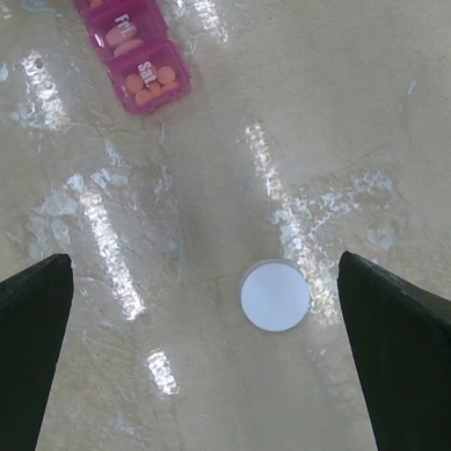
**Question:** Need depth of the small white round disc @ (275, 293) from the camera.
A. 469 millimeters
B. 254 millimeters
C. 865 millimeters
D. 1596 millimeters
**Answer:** B

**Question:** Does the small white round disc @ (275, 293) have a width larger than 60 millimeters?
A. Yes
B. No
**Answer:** B

